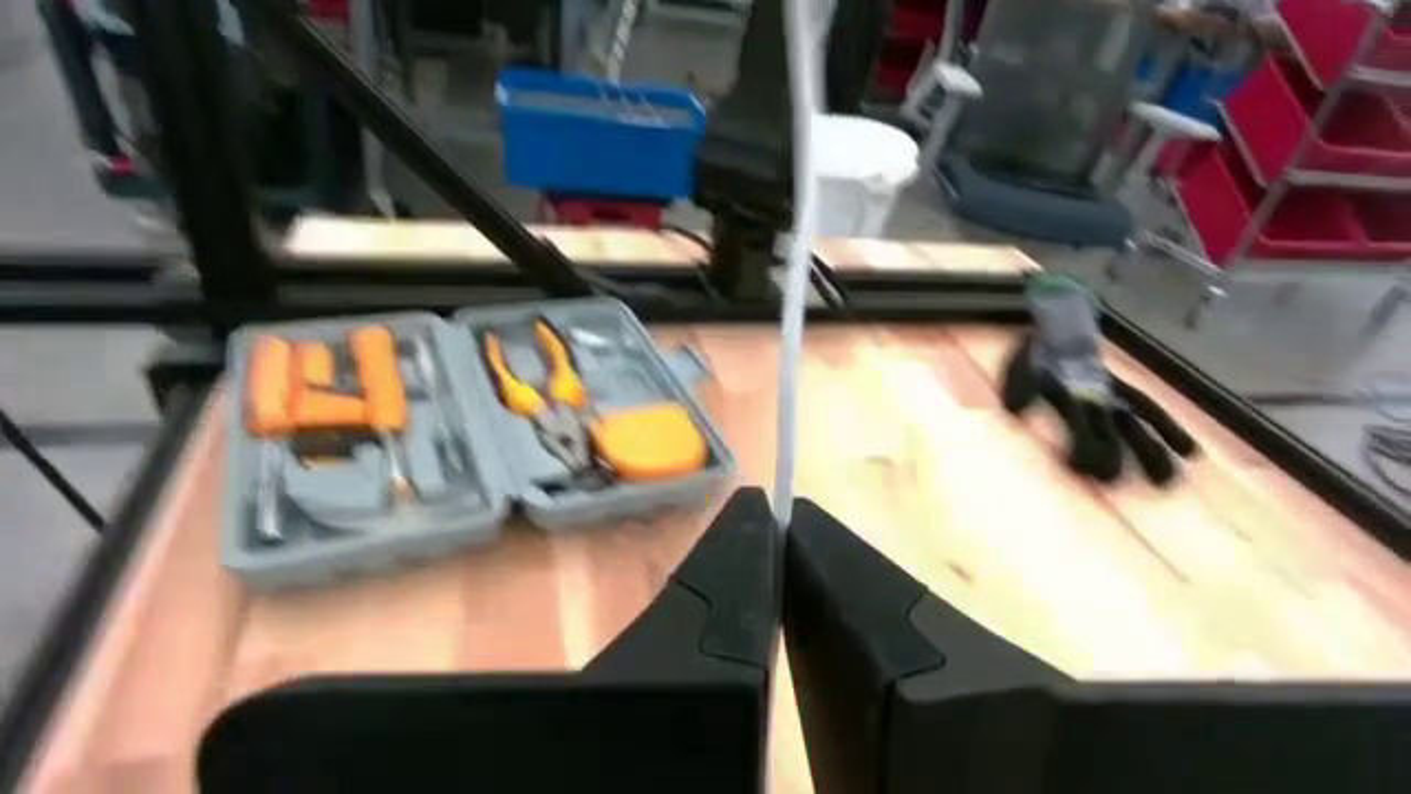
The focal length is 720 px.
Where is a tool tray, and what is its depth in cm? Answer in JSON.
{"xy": [481, 473], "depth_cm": 36.1}
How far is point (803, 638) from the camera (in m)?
0.085
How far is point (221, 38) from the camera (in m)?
0.386
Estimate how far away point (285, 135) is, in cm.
219.6
